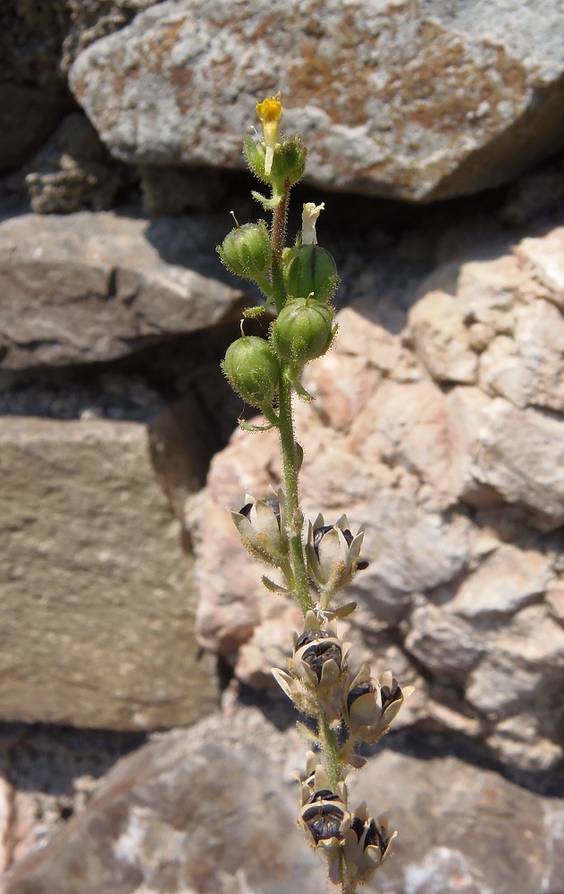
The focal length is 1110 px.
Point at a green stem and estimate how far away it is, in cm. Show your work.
Position in the image: (290, 426)
Endpoints: (286, 183), (304, 616)
Size in pixels = sqrt((304 - 286)^2 + (616 - 183)^2) = 433 px
Real size ≈ 3.8 cm
Depth = focal length * real size / size in pixels = 1110 * 3.8 / 433 = 9.7 cm
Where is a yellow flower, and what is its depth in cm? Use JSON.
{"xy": [270, 126], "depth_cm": 9.2}
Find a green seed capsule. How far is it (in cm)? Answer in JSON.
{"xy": [252, 370], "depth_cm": 9.4}
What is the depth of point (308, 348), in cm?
9.1
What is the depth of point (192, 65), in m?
0.144
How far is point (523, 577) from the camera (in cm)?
14.2
